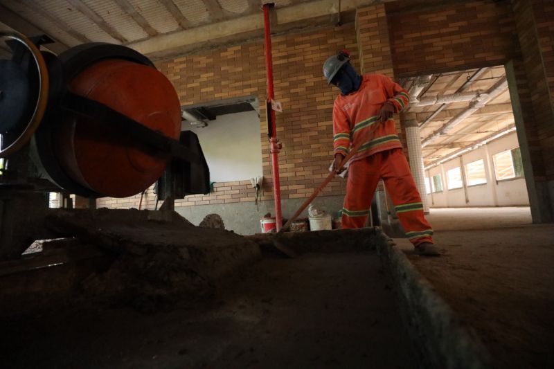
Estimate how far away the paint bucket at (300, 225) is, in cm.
446.5
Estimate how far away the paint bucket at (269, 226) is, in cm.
461.3
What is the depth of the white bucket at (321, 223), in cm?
435.2
